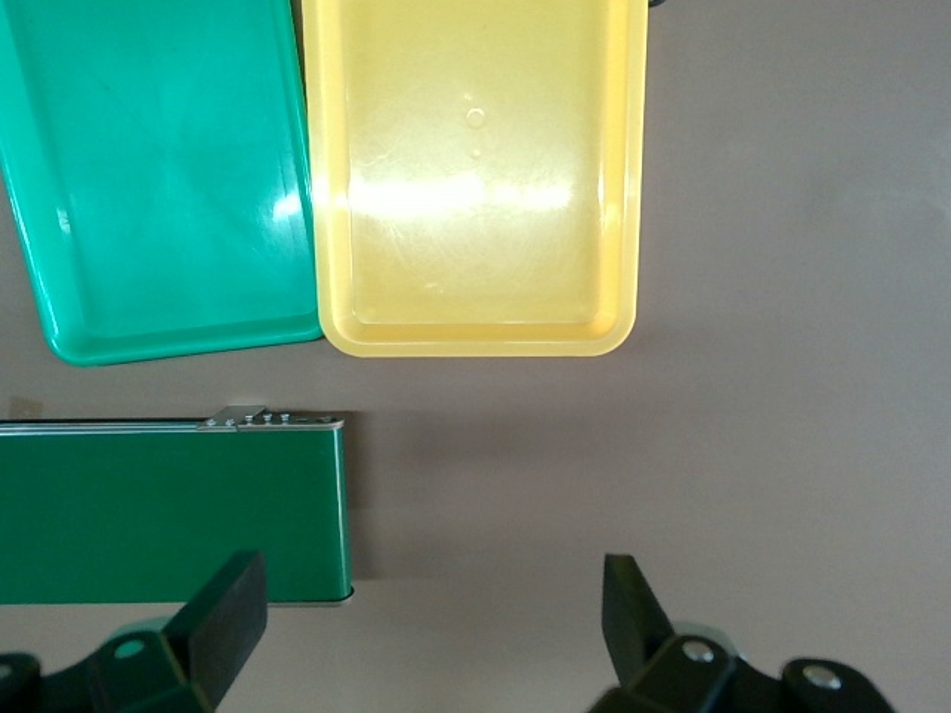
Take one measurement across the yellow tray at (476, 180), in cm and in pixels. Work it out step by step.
Physical span ≈ 26.4 cm
Opposite edges: (312, 178), (641, 178)
Apparent span = 641 - 312 = 329 px
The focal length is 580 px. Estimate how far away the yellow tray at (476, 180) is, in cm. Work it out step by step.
Depth = focal length * physical span / apparent span = 580 * 26.4 / 329 = 46.5 cm
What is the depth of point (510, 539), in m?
0.546
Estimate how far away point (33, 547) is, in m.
0.473
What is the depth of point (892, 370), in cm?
51.5
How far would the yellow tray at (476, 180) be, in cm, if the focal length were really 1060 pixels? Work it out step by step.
Depth = focal length * physical span / apparent span = 1060 * 26.4 / 329 = 85.1 cm
